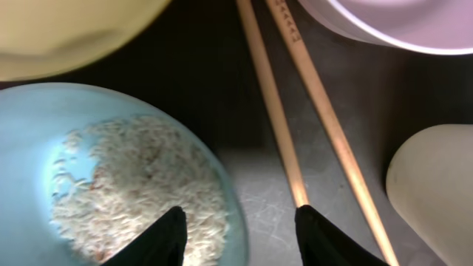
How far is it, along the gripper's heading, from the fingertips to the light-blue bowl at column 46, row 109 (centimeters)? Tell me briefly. Approximately 3.1 cm.
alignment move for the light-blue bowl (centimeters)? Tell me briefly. Shift 8.7 cm left and 3.4 cm up.
